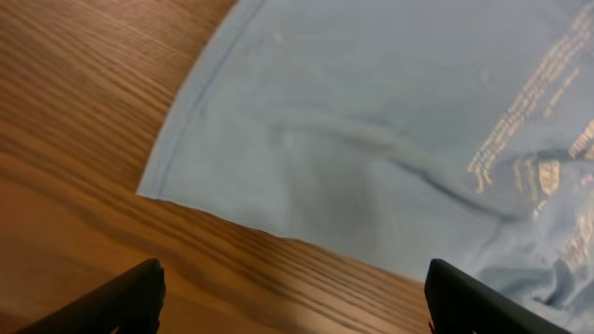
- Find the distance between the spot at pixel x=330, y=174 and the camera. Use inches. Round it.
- ~10 inches
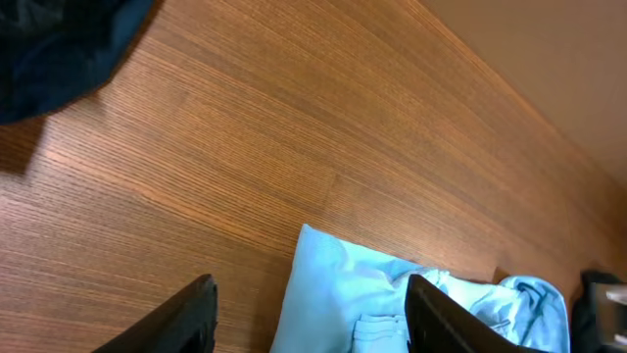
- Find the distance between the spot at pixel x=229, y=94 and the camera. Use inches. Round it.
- ~12 inches
